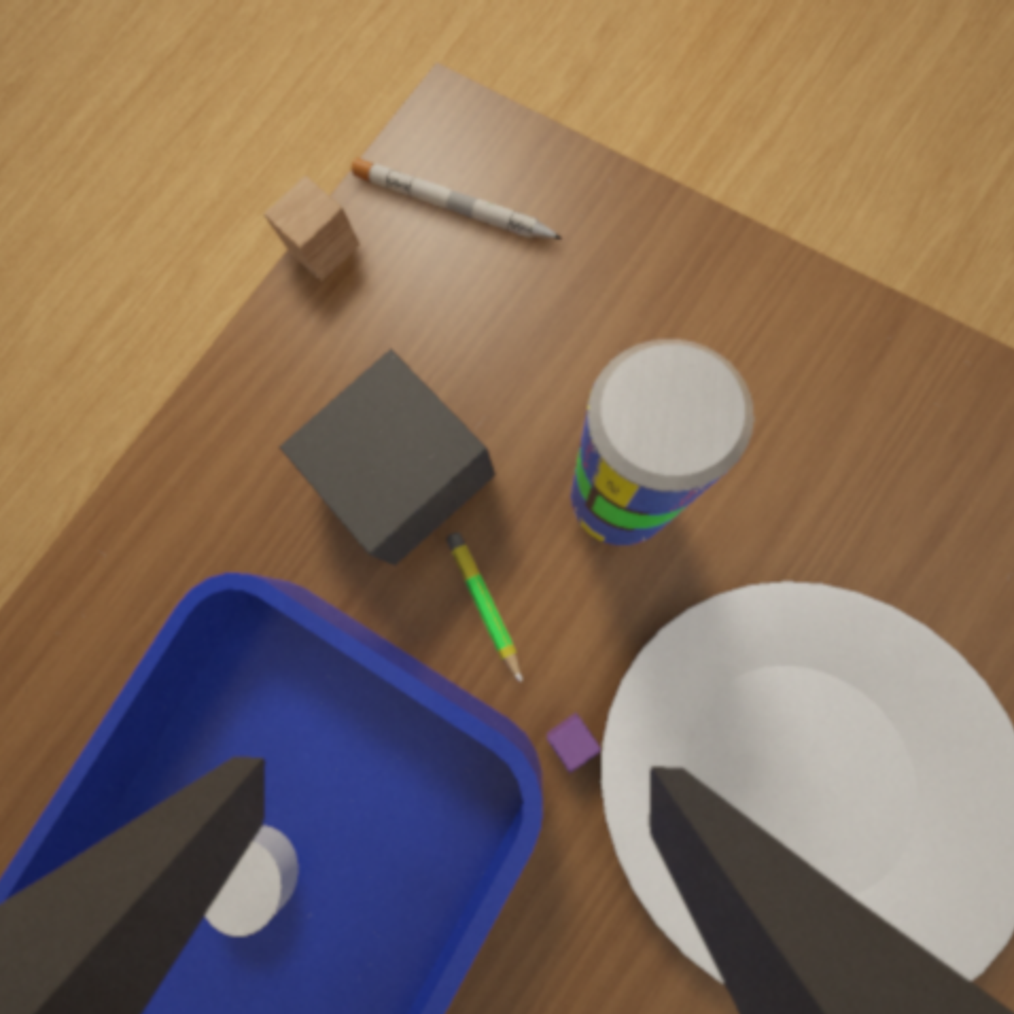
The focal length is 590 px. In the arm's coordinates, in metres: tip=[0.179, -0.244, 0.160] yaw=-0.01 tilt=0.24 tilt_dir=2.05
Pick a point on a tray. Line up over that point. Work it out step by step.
Tray: pixel (334, 792)
Spot straight below the gripper: (506, 699)
Error right in the image: about -0.089 m
Error up in the image: about -0.049 m
Image right, in the arm's axes = (cos(yaw), sin(yaw)) = (cos(-0.01), sin(-0.01)) = (1.000, -0.010)
Image up, in the arm's axes = (-sin(yaw), cos(yaw)) = (0.010, 1.000)
Move = error right * image right + error up * image up = -0.089 * (1.000, -0.010) + (-0.049) * (0.010, 1.000) = (-0.089, -0.048) m
Goal = tip + move = (0.179, -0.244) + (-0.089, -0.048) = (0.090, -0.292) m
Distance to move = sqrt((-0.089)^2 + (-0.048)^2) = 0.101 m
Lined up already (within 0.02 m)? 0.101 >= 0.02, so no
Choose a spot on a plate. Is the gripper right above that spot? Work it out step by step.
Plate: pixel (832, 762)
Spot straight below the gripper: (506, 699)
Error right in the image: about 0.155 m
Error up in the image: about -0.022 m
Image right, in the arm's axes = (cos(yaw), sin(yaw)) = (cos(-0.01), sin(-0.01)) = (1.000, -0.010)
Image up, in the arm's axes = (-sin(yaw), cos(yaw)) = (0.010, 1.000)
Move = error right * image right + error up * image up = 0.155 * (1.000, -0.010) + (-0.022) * (0.010, 1.000) = (0.155, -0.024) m
Goal = tip + move = (0.179, -0.244) + (0.155, -0.024) = (0.334, -0.268) m
Distance to move = sqrt(0.155^2 + (-0.024)^2) = 0.157 m
Lined up (within 0.02 m)? 0.157 >= 0.02, so no
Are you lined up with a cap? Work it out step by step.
Cap: pixel (257, 885)
Spot straight below the gripper: (506, 699)
Error right in the image: about -0.117 m
Error up in the image: about -0.087 m
Image right, in the arm's axes = (cos(yaw), sin(yaw)) = (cos(-0.01), sin(-0.01)) = (1.000, -0.010)
Image up, in the arm's axes = (-sin(yaw), cos(yaw)) = (0.010, 1.000)
Move = error right * image right + error up * image up = -0.117 * (1.000, -0.010) + (-0.087) * (0.010, 1.000) = (-0.118, -0.086) m
Goal = tip + move = (0.179, -0.244) + (-0.118, -0.086) = (0.061, -0.330) m
Distance to move = sqrt((-0.118)^2 + (-0.086)^2) = 0.146 m
Lined up (within 0.02 m)? 0.146 >= 0.02, so no
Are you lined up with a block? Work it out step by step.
Block: pixel (573, 743)
Spot straight below the gripper: (506, 699)
Error right in the image: about 0.033 m
Error up in the image: about -0.017 m
Image right, in the arm's axes = (cos(yaw), sin(yaw)) = (cos(-0.01), sin(-0.01)) = (1.000, -0.010)
Image up, in the arm's axes = (-sin(yaw), cos(yaw)) = (0.010, 1.000)
Move = error right * image right + error up * image up = 0.033 * (1.000, -0.010) + (-0.017) * (0.010, 1.000) = (0.033, -0.017) m
Goal = tip + move = (0.179, -0.244) + (0.033, -0.017) = (0.212, -0.261) m
Distance to move = sqrt(0.033^2 + (-0.017)^2) = 0.037 m
Lined up (within 0.02 m)? 0.037 >= 0.02, so no
